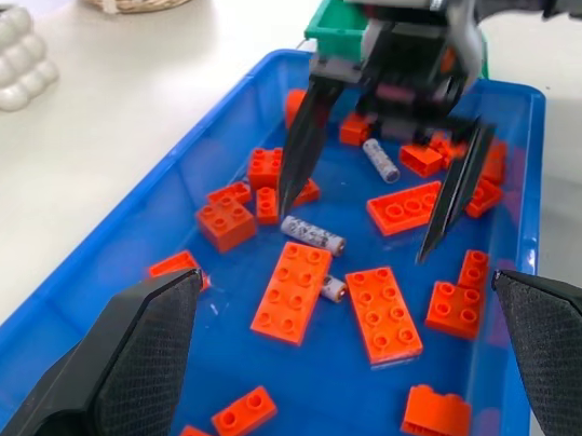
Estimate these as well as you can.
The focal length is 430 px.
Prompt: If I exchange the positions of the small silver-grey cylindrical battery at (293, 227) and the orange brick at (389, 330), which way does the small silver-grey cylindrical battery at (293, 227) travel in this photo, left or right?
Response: Right

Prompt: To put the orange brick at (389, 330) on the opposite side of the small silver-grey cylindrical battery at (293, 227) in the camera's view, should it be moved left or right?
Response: Left

